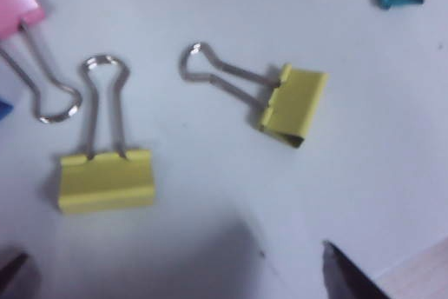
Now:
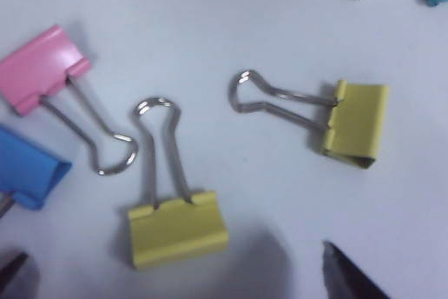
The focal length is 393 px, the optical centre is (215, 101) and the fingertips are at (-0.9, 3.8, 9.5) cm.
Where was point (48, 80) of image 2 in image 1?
out of view
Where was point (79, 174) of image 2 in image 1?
[19, 118]
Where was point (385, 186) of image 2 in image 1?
[311, 166]
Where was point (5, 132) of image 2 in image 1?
out of view
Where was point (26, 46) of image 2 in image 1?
out of view
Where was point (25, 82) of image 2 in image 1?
out of view
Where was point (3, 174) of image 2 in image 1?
out of view
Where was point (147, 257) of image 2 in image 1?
[71, 201]
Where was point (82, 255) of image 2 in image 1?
[10, 194]
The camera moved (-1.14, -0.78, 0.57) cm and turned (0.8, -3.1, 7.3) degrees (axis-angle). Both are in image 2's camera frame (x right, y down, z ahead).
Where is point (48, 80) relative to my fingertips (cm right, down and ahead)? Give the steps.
Match in image 1: out of view, so can't triangulate
Estimated depth ≈ 12.1 cm
Right of the camera = (x - centre x) · depth / focal length = (48 - 215) · 12.1 / 393 = -5.1 cm
Down from the camera = (y - centre y) · depth / focal length = (80 - 101) · 12.1 / 393 = -0.6 cm
From the fingertips = (right, down, depth) - fingertips = (-5.1, -0.6, 12.1) - (-0.9, 3.8, 9.5) = (-4.2, -4.4, 2.6) cm
Between the fingers? no
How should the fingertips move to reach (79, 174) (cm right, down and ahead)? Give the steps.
Match in image 1: (19, 118)
Lens distortion: small
Corrected for the turn = (19, 118) rotated by (-0.8, 3.1, -7.3) degrees = (49, 146)
Shift in x = 49 - 79 = -30 px
Pixels from centre = 49 - 215 = -166 px
Depth = (focal length · move right - pixels from centre · move ahead) / shift = (393 · (-1.14) - (-166) · 0.57) / (-30) = (-448.02 - (-94.62)) / (-30) = -353.4 / (-30) = 11.8 cm
Right of the camera = (x - centre x) · depth / focal length = (79 - 215) · 11.8 / 393 = -4.1 cm
Down from the camera = (y - centre y) · depth / focal length = (174 - 101) · 11.8 / 393 = 2.2 cm
From the fingertips = (right, down, depth) - fingertips = (-4.1, 2.2, 11.8) - (-0.9, 3.8, 9.5) = (-3.2, -1.6, 2.3) cm
Between the fingers? no
